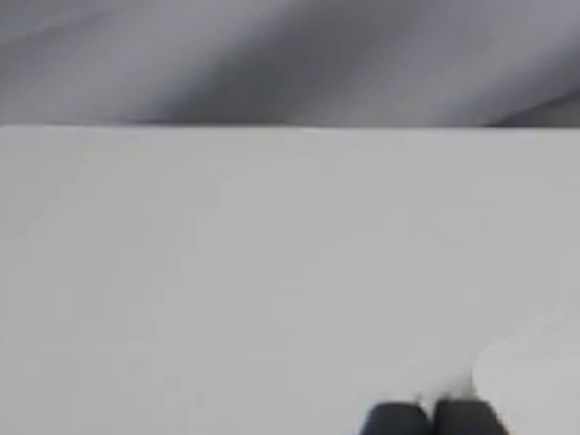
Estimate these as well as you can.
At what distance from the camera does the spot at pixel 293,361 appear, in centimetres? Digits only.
39.7
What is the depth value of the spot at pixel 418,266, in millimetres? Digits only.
450
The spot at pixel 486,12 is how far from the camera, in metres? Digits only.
0.634
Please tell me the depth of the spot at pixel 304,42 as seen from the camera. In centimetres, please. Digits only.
63.0
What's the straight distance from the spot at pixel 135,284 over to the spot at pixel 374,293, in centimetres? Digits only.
9.8
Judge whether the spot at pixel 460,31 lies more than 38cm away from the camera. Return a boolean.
true
